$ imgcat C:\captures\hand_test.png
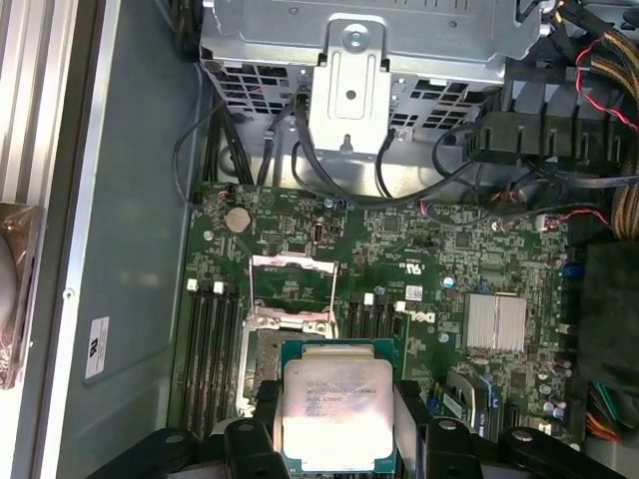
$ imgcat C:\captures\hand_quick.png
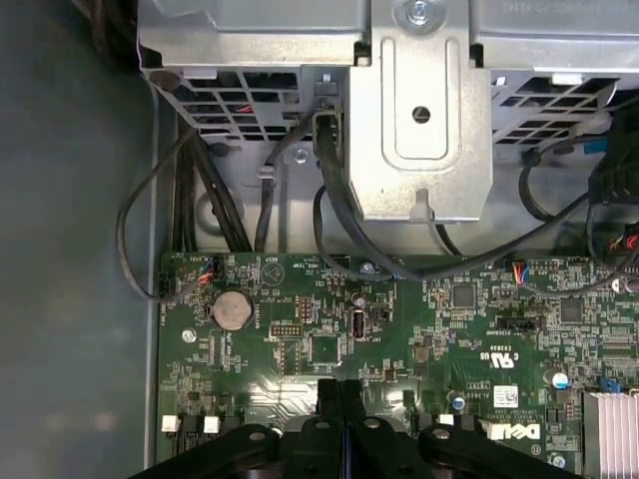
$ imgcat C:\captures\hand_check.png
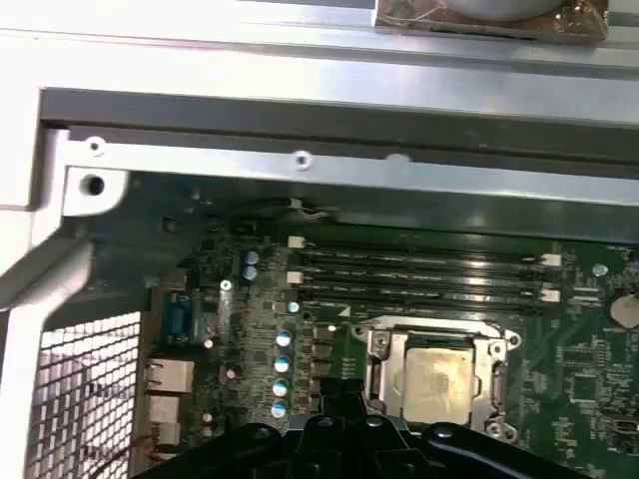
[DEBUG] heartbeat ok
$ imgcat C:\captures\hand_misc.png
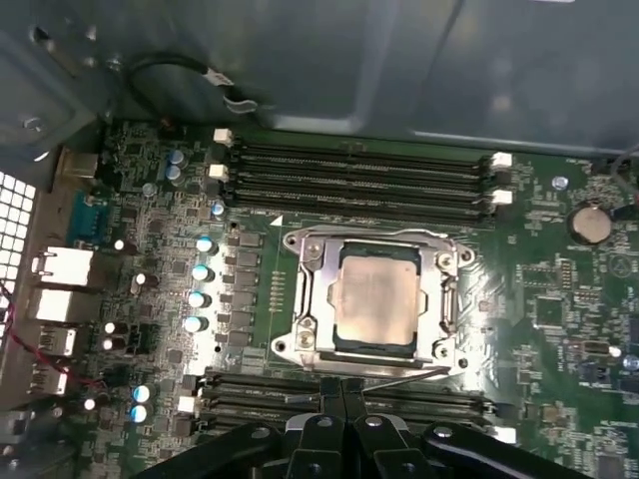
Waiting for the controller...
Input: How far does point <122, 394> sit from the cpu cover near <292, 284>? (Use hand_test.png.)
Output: Best guess: 13.9 cm.
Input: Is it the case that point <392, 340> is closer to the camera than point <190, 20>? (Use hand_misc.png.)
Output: No.
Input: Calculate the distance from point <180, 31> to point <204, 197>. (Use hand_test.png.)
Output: About 12.1 cm apart.
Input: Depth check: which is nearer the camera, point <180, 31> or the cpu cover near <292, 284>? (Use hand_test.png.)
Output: The nearer one is point <180, 31>.
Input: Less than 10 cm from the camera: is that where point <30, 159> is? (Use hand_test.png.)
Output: No.
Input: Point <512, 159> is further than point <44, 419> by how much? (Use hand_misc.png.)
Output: Point <512, 159> is 3.7 cm farther back.
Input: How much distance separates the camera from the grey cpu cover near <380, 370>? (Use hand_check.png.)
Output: About 23.2 cm.
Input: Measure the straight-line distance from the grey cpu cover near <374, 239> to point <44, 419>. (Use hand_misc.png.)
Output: It comes to 18.3 cm.
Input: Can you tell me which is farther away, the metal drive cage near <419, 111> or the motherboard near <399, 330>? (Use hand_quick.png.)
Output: I'd go with the motherboard.
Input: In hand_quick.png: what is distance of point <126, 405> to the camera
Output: Somewhere near 18.1 cm.
